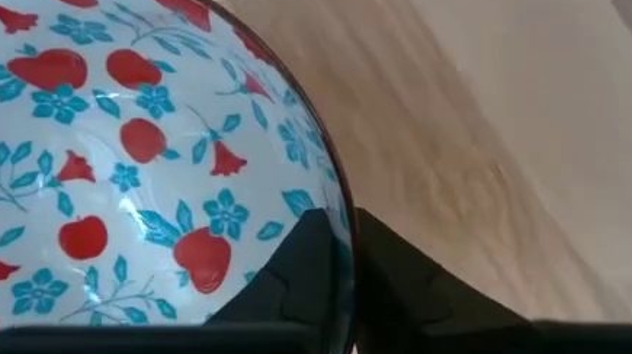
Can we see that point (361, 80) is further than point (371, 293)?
Yes

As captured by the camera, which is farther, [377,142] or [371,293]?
[377,142]

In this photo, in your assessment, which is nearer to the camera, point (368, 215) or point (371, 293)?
point (371, 293)

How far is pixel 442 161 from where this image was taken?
0.145 m

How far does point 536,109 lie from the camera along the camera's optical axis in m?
0.138

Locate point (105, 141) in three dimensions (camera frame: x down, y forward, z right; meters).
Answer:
(-0.011, 0.139, -0.064)

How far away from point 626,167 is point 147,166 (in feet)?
0.460

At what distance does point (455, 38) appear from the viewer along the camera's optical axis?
0.452 feet

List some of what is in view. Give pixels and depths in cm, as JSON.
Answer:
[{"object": "floral bowl", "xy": [105, 147], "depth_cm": 14.0}]

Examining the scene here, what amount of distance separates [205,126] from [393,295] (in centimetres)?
8.2

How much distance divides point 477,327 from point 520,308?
4.05 inches

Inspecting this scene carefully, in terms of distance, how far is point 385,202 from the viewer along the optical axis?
150mm

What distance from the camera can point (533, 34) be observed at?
13.4 centimetres

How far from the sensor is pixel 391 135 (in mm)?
146

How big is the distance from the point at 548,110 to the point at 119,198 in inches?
5.18

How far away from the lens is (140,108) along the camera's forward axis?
13.3 cm

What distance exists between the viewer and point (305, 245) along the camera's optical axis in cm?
8.5

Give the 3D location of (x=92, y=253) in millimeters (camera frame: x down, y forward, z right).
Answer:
(24, 146, -70)
